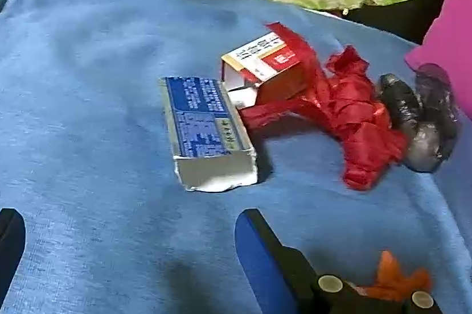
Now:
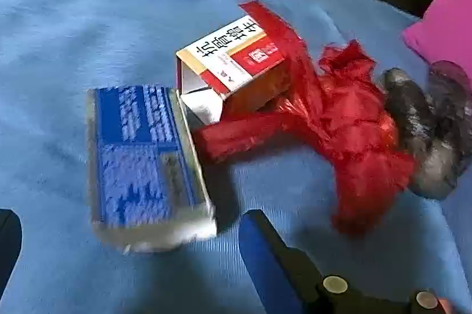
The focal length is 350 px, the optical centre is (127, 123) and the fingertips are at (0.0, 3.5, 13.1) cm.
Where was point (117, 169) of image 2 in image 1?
[187, 125]
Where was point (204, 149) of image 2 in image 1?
[245, 121]
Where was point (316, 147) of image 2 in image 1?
[325, 125]
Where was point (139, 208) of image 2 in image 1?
[205, 148]
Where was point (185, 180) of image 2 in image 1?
[235, 135]
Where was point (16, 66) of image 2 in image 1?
[93, 66]
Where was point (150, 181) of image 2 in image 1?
[211, 133]
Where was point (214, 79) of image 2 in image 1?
[250, 74]
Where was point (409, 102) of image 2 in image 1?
[400, 97]
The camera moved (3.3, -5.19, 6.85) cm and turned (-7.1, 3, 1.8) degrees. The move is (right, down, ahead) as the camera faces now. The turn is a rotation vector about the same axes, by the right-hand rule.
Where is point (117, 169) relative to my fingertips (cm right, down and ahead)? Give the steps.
Same point in image 1: (187, 125)
Lens distortion: small
With the camera's turn undone = (187, 125) rotated by (7.1, -3, -1.8) degrees = (168, 80)
Shift in y = 80 − 169 = -89 px
Pixels from centre = 80 − 123 = -43 px
Depth = (focal length × move down − pixels from centre × move ahead) / shift = (350 × (-5.19) − (-43) × 6.85) / (-89) = (-1816.5 − (-294.55)) / (-89) = -1521.95 / (-89) = 17.1 cm
Right of the camera = (x − centre x) × depth / focal length = (117 − 127) × 17.1 / 350 = -0.5 cm
Down from the camera = (y − centre y) × depth / focal length = (169 − 123) × 17.1 / 350 = 2.2 cm
From the fingertips = (right, down, depth) − fingertips = (-0.5, 2.2, 17.1) − (0.0, 3.5, 13.1) = (-0.5, -1.3, 4.0) cm
Would the fingertips close on that exact spot? no
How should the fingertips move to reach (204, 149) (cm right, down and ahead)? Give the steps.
Same point in image 1: (245, 121)
Lens distortion: small
With the camera's turn undone = (245, 121) rotated by (7.1, -3, -1.8) degrees = (225, 74)
Shift in y = 74 − 149 = -75 px
Pixels from centre = 74 − 123 = -49 px
Depth = (focal length × move down − pixels from centre × move ahead) / shift = (350 × (-5.19) − (-49) × 6.85) / (-75) = (-1816.5 − (-335.65)) / (-75) = -1480.85 / (-75) = 19.7 cm
Right of the camera = (x − centre x) × depth / focal length = (204 − 127) × 19.7 / 350 = 4.3 cm
Down from the camera = (y − centre y) × depth / focal length = (149 − 123) × 19.7 / 350 = 1.5 cm
From the fingertips = (right, down, depth) − fingertips = (4.3, 1.5, 19.7) − (0.0, 3.5, 13.1) = (4.3, -2.0, 6.6) cm
Would the fingertips close on that exact spot? no
